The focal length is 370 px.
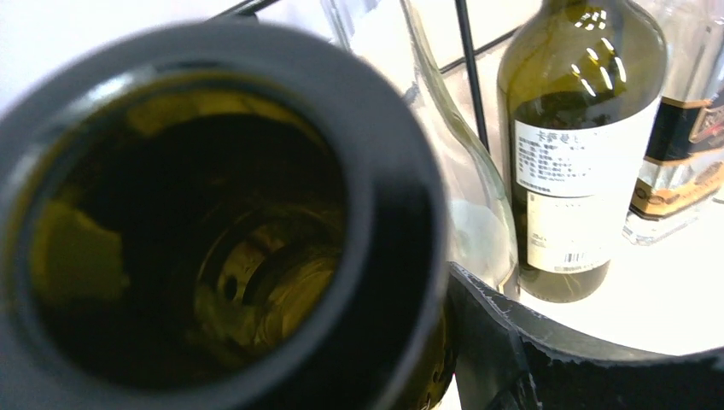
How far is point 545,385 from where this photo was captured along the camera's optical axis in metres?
0.063

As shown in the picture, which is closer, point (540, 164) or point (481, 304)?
point (481, 304)

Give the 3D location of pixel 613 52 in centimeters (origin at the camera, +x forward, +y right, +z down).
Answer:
(15.2, 10.3, -6.4)

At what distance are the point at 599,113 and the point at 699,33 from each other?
0.072m

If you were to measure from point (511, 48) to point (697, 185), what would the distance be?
0.599 ft

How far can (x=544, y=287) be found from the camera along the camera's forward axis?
0.902 ft

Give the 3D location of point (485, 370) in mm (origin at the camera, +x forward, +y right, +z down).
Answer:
(93, 30, 42)

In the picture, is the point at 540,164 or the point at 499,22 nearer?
the point at 540,164

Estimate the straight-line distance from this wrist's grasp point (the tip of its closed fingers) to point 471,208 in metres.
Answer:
0.079

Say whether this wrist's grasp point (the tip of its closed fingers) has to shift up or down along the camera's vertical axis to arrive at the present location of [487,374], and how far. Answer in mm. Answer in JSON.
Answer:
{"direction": "down", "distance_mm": 18}

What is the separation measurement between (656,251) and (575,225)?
0.193 metres

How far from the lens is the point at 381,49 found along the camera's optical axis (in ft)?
0.449

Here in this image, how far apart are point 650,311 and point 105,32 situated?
49.2 centimetres

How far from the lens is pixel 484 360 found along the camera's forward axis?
0.094 m

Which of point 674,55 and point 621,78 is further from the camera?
point 674,55

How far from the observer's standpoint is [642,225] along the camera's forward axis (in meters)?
0.278

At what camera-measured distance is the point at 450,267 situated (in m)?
0.136

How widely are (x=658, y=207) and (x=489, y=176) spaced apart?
0.518 ft

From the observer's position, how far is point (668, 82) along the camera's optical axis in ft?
0.641

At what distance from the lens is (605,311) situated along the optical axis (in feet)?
1.091

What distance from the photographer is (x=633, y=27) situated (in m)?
0.152

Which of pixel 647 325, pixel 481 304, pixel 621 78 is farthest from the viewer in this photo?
pixel 647 325

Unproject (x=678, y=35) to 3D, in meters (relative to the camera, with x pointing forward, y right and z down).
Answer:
(0.180, 0.154, -0.085)

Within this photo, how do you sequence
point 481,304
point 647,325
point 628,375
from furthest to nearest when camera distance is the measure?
point 647,325 > point 481,304 > point 628,375

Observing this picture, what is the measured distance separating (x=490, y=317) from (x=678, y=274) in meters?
0.355

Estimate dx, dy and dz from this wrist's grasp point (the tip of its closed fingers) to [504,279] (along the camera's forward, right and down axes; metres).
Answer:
(0.066, 0.087, 0.018)

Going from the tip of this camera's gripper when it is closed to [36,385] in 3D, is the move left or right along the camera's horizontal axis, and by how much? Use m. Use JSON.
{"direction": "left", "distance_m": 0.038}
